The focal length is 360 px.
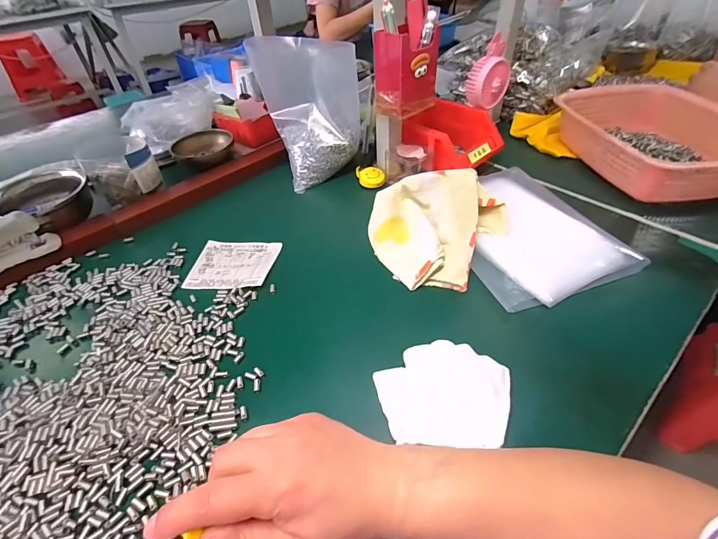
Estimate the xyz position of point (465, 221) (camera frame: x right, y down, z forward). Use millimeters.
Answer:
(131, -59, 447)

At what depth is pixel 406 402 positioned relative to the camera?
0.323 metres

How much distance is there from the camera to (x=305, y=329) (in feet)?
1.320

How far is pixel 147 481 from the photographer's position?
0.295m

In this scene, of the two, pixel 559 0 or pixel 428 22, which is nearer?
pixel 428 22

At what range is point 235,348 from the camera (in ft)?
1.259

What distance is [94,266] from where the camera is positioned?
1.615ft

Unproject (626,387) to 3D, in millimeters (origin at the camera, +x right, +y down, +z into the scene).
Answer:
(243, 107, 329)

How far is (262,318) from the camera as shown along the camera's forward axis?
0.409 m

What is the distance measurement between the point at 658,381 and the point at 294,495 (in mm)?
331

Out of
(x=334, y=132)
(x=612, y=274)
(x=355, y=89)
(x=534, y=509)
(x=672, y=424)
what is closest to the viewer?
(x=534, y=509)

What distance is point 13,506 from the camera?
28.9 cm

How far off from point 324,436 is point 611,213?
492 mm

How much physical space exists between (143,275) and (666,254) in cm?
65.5

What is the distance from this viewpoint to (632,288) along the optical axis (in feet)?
1.302

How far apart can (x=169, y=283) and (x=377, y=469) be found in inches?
14.13

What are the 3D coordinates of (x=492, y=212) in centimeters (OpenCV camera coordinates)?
(17.8, -7.6, 48.3)

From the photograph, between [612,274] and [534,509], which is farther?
[612,274]

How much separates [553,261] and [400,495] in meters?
0.320

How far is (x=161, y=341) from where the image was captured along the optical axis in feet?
1.288

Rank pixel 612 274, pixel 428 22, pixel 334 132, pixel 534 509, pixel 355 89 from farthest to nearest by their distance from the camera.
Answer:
pixel 334 132, pixel 355 89, pixel 428 22, pixel 612 274, pixel 534 509

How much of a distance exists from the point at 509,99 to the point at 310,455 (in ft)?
2.446

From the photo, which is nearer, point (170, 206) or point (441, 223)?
point (441, 223)
